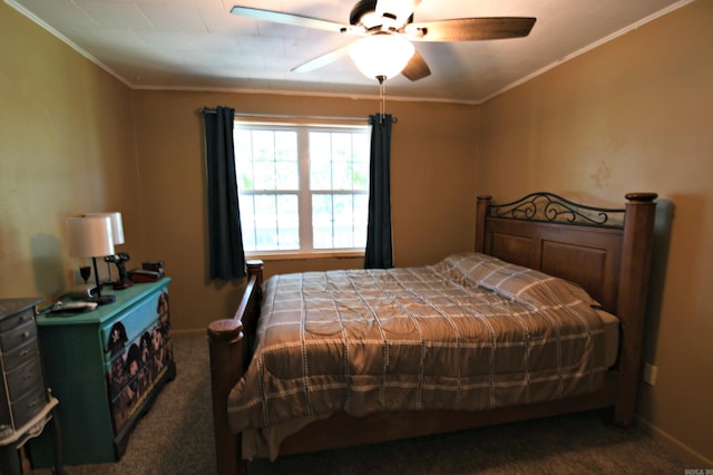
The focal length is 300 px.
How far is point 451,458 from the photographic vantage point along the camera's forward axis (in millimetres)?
1687

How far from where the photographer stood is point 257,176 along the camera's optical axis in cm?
329

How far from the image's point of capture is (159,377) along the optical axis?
2.24 meters

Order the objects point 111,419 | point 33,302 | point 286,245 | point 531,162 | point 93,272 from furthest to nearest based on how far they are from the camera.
point 286,245
point 531,162
point 93,272
point 111,419
point 33,302

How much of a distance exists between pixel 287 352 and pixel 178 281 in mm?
2295

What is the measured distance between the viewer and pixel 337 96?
323cm

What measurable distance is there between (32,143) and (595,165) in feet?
12.1

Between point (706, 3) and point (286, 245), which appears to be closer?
point (706, 3)

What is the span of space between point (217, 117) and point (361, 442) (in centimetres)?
295

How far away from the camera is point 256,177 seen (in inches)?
129

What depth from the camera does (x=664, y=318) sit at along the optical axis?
5.98 feet

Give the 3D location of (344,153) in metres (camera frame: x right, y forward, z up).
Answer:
(-0.13, 3.42, 0.95)

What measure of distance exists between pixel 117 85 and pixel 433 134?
10.2 feet

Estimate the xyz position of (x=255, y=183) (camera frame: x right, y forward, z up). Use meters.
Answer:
(-1.09, 3.29, 0.59)

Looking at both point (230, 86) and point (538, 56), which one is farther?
point (230, 86)

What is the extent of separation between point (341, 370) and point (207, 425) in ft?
3.77

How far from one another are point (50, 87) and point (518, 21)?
2755 millimetres

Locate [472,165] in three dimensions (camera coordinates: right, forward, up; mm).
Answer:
(1376, 3584, 849)

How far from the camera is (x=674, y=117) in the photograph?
1.75 meters

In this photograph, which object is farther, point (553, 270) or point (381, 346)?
point (553, 270)

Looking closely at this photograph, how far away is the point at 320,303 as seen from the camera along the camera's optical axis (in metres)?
1.98

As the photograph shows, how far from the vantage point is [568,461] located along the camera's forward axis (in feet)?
5.48

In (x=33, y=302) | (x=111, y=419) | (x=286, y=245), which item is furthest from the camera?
(x=286, y=245)
